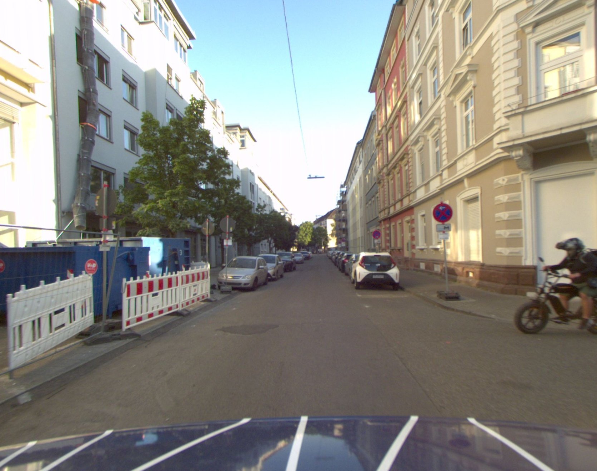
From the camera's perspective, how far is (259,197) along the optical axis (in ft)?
192

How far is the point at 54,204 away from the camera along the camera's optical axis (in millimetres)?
13653

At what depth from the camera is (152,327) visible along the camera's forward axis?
294 inches

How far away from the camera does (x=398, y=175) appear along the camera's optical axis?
24.8 m

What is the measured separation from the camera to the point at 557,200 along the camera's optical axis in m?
8.92

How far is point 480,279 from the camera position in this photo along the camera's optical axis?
1111 cm

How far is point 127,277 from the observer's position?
27.1ft

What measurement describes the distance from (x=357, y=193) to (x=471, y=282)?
4067 cm

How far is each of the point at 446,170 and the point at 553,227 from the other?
5936 millimetres

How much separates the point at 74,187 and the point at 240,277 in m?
8.61

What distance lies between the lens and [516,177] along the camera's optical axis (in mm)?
9515

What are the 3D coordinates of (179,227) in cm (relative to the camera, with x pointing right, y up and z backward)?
(-501, 30, -1390)

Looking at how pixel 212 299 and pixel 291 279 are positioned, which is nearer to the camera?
pixel 212 299

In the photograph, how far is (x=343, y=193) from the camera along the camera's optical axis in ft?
245

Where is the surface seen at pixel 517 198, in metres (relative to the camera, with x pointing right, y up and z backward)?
(6.40, 1.05, -9.41)

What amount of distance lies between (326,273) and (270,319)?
15686 mm

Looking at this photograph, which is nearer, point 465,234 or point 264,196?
point 465,234

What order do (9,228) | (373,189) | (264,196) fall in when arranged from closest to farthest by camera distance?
(9,228) < (373,189) < (264,196)

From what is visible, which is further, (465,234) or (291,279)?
(291,279)

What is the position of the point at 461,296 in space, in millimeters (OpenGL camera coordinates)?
(5356, -1994, -10420)

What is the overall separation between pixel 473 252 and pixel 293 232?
47.3 metres

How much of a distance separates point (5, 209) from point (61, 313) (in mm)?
10454

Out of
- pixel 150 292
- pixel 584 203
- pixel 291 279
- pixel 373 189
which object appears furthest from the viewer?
pixel 373 189
